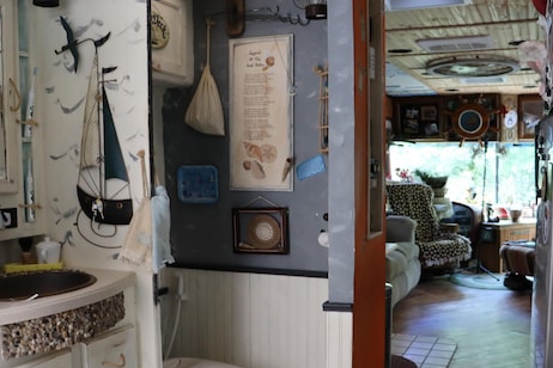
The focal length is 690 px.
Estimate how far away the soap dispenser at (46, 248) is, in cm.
272.1
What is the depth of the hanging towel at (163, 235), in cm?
262.3
